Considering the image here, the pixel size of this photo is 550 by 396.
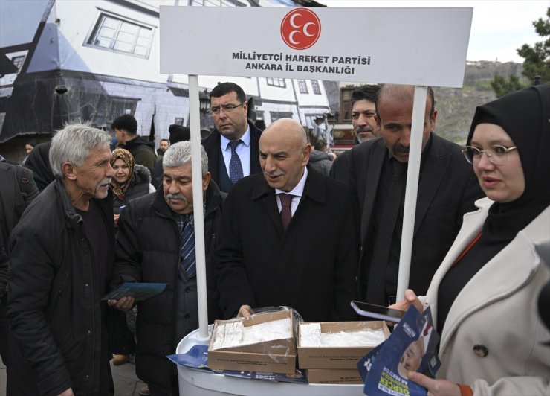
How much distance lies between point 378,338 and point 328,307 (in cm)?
69

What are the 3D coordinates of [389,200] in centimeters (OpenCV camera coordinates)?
(61, 1, 231)

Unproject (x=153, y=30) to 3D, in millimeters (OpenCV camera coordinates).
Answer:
(-2775, -3827, 9906)

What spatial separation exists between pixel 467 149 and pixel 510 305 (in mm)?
579

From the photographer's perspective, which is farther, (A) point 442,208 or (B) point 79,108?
(B) point 79,108

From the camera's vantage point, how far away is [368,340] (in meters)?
1.59

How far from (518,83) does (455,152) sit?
18079 millimetres

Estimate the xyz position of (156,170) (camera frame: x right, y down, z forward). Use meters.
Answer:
(-1.29, -0.30, 4.72)

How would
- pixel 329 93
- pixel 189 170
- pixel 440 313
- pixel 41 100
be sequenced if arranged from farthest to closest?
pixel 329 93, pixel 41 100, pixel 189 170, pixel 440 313

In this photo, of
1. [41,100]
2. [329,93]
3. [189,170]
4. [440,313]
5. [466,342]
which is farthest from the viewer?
[329,93]

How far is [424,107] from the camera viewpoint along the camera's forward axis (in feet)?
5.32

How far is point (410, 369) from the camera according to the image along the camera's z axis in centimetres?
134

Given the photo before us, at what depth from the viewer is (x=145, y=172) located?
14.6 ft

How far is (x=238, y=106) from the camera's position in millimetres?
3934

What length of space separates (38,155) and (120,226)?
1.99 m

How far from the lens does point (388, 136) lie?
87.1 inches

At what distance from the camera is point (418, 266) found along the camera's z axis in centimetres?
219

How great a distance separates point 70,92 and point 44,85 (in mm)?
474

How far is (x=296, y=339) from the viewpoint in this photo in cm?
164

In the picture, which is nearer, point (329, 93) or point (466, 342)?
point (466, 342)

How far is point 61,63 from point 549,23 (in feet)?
60.8

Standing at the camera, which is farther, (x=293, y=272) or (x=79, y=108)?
(x=79, y=108)

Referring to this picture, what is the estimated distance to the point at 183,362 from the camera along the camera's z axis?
1.72 m
